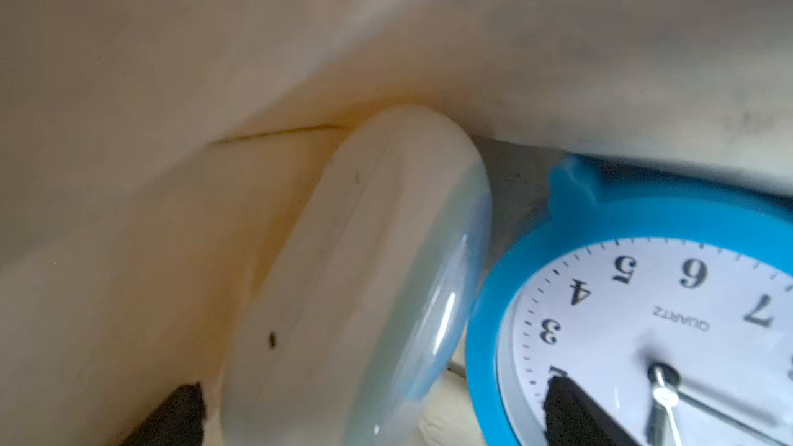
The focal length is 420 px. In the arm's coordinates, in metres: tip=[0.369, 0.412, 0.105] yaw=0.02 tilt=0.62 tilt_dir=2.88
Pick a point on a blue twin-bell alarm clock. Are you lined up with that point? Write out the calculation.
Blue twin-bell alarm clock: pixel (702, 323)
Spot straight below the gripper: (369, 412)
Gap right in the image ≈ 0.061 m
Gap up in the image ≈ 0.011 m
Image right, in the arm's axes = (cos(yaw), sin(yaw)) = (cos(0.02), sin(0.02)) = (1.000, 0.020)
Image up, in the arm's axes = (-sin(yaw), cos(yaw)) = (-0.020, 1.000)
Move = gap right * image right + gap up * image up = 0.061 * (1.000, 0.020) + 0.011 * (-0.020, 1.000) = (0.061, 0.012) m
Target = tip + move = (0.369, 0.412) + (0.061, 0.012) = (0.430, 0.424) m
Distance to move = sqrt(0.061^2 + 0.012^2) = 0.062 m
Lined up (within 0.02 m)? 0.062 >= 0.02, so no
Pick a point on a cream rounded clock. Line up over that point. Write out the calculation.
Cream rounded clock: pixel (349, 323)
Spot straight below the gripper: (369, 412)
Gap right in the image ≈ -0.006 m
Gap up in the image ≈ 0.019 m
Image right, in the arm's axes = (cos(yaw), sin(yaw)) = (cos(0.02), sin(0.02)) = (1.000, 0.020)
Image up, in the arm's axes = (-sin(yaw), cos(yaw)) = (-0.020, 1.000)
Move = gap right * image right + gap up * image up = -0.006 * (1.000, 0.020) + 0.019 * (-0.020, 1.000) = (-0.006, 0.019) m
Target = tip + move = (0.369, 0.412) + (-0.006, 0.019) = (0.363, 0.431) m
Distance to move = sqrt((-0.006)^2 + 0.019^2) = 0.01992 m
Lined up to begin with (within 0.02 m)? 0.01992 < 0.02, so yes
